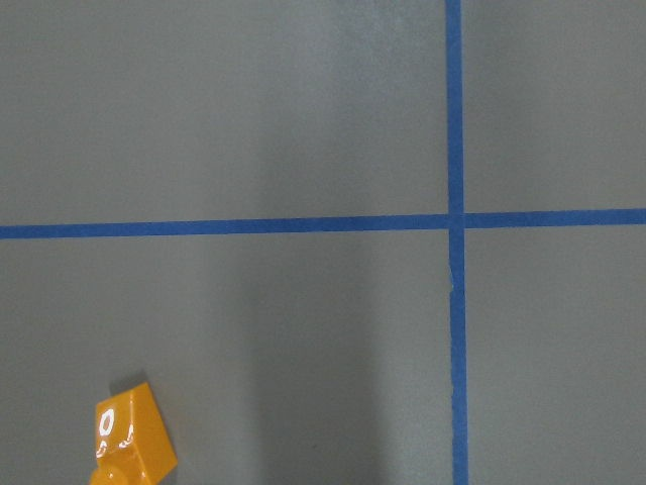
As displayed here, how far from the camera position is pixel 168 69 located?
1.104ft

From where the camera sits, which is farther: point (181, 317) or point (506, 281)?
point (181, 317)

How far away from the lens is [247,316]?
32.9 centimetres

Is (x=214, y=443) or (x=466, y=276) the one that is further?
(x=214, y=443)

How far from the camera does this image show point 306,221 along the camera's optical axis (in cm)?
32.3

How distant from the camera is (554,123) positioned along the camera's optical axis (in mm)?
300

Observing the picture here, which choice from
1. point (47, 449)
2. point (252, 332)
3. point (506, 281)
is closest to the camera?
point (506, 281)

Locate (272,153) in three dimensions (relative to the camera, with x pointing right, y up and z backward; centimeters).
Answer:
(-3.6, 6.1, -32.6)

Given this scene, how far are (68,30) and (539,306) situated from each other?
1.276ft

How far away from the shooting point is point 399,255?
314 millimetres

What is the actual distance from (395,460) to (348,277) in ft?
0.42

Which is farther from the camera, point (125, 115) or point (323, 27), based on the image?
point (125, 115)

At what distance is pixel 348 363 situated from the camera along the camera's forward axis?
0.32m

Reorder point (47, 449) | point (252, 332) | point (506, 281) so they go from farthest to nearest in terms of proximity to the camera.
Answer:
point (47, 449), point (252, 332), point (506, 281)

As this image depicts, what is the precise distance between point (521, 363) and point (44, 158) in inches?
14.56

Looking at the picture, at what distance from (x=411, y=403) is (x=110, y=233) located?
9.68 inches

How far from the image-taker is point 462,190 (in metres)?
0.31

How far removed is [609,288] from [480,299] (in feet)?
0.26

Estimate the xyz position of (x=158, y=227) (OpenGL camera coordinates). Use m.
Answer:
(-0.120, 0.010, -0.338)

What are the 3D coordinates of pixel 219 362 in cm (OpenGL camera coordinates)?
(-7.4, -8.6, -33.2)

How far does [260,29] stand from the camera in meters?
0.33

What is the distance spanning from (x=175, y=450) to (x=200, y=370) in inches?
2.43

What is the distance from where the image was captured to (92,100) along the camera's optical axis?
1.132ft
